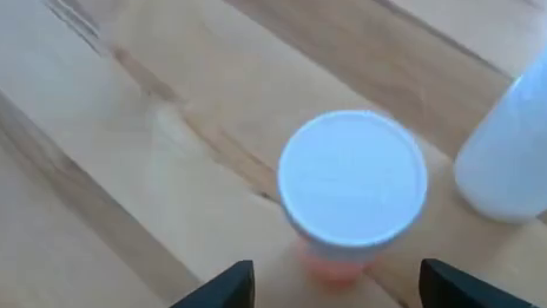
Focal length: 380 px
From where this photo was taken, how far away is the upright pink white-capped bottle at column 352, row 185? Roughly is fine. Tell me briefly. Close to 7cm.
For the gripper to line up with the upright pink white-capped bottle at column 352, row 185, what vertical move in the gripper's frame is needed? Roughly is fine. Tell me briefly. Looks like 4cm up.
